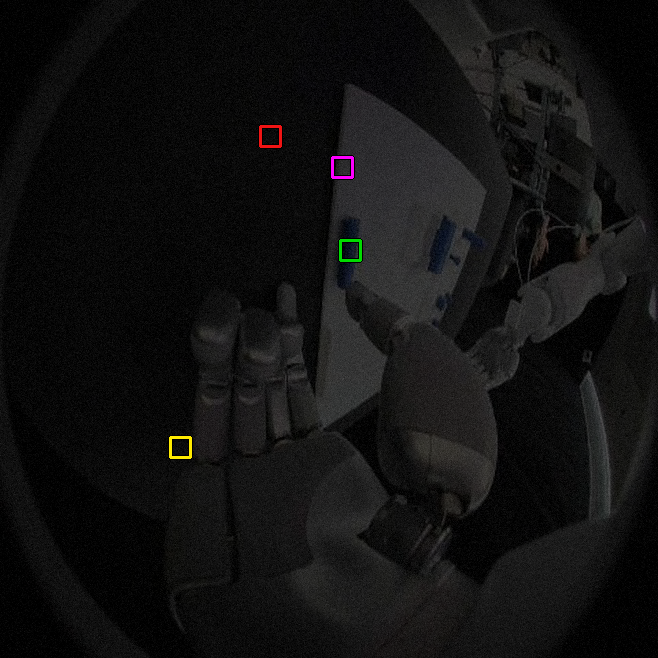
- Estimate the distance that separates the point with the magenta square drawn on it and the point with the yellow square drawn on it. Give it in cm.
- 28.8 centimetres
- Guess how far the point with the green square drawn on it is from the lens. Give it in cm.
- 14.1 centimetres
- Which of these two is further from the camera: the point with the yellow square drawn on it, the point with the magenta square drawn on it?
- the point with the yellow square drawn on it
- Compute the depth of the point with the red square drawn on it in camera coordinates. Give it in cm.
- 8.9 centimetres
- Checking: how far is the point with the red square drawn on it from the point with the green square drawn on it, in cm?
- 8.9 centimetres
